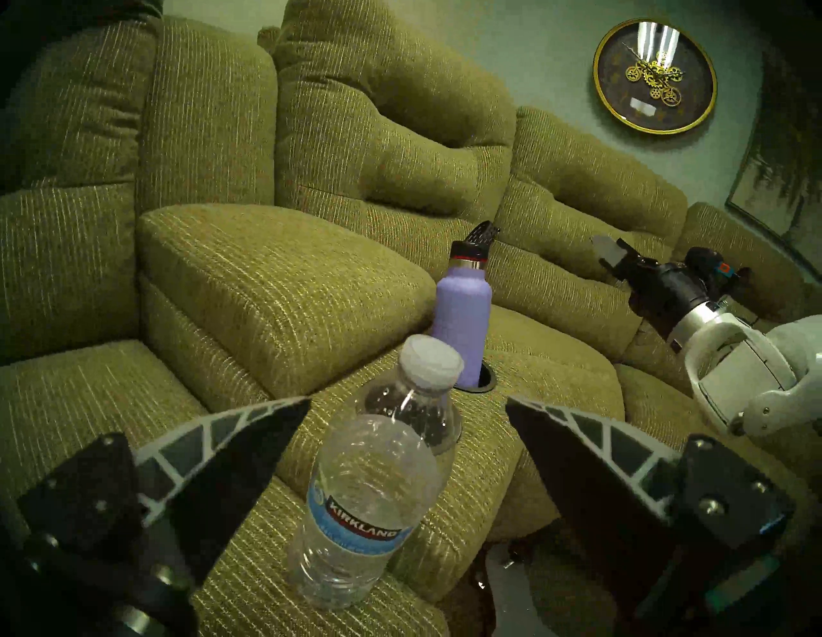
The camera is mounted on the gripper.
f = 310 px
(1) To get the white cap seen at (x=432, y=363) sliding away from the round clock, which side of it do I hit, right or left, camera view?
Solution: right
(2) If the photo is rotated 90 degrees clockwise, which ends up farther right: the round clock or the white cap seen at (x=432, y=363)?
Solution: the round clock
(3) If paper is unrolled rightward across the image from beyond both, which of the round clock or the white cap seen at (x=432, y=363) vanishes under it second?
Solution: the round clock
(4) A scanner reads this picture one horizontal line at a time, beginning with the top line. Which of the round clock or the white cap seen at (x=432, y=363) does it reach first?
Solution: the round clock
